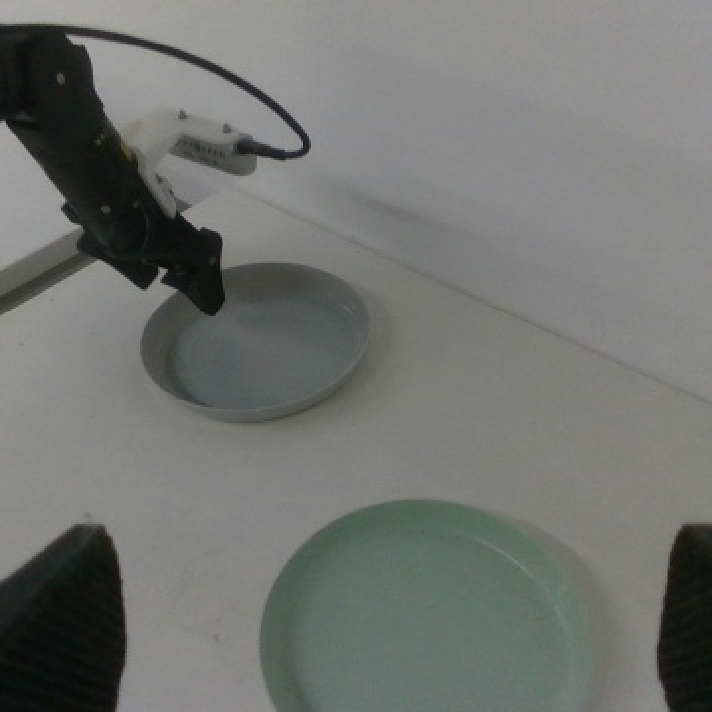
Ignoring sideways offset, the green bowl at pixel <428, 606> is ahead of the fingertips along the gripper's axis by 35.1 centimetres.
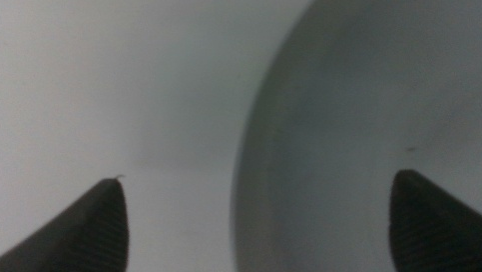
Ignoring sideways offset, the grey bowl at pixel <403, 62> is ahead of the fingertips along the gripper's axis by 3.6 centimetres.
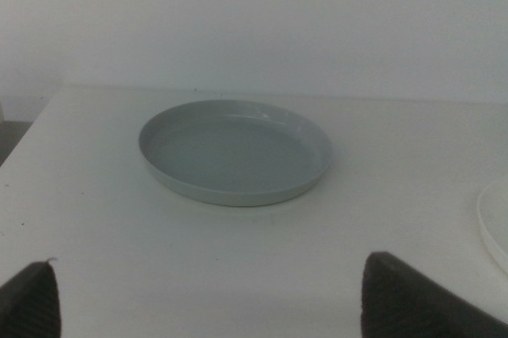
Ignoring sideways offset, the grey bowl at pixel <235, 150> is ahead of the fingertips along the gripper's axis by 35.7 centimetres.
